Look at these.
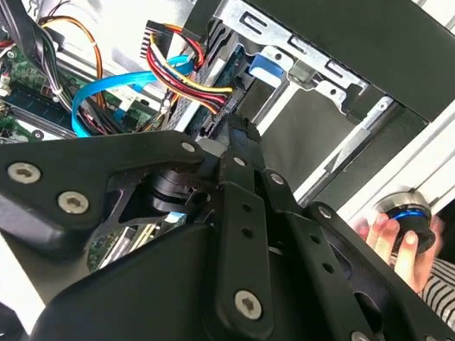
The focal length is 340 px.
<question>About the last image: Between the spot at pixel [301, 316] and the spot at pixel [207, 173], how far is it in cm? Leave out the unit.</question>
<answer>5.6</answer>
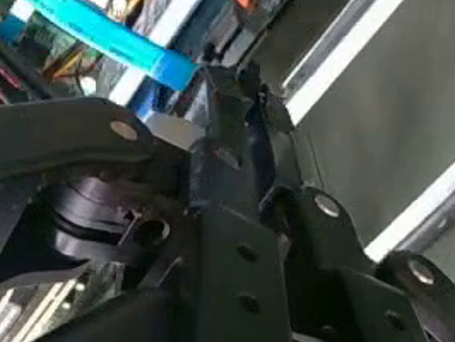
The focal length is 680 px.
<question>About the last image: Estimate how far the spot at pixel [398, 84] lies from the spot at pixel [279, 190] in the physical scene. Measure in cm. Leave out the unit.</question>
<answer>14.7</answer>
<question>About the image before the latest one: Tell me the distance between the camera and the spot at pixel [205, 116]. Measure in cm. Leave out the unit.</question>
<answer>19.7</answer>
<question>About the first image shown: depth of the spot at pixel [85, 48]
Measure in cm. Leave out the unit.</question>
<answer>30.6</answer>
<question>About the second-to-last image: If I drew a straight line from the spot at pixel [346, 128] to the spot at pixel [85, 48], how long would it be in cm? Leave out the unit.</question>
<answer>24.1</answer>
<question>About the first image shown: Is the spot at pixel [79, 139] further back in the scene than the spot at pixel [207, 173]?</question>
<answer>nope</answer>
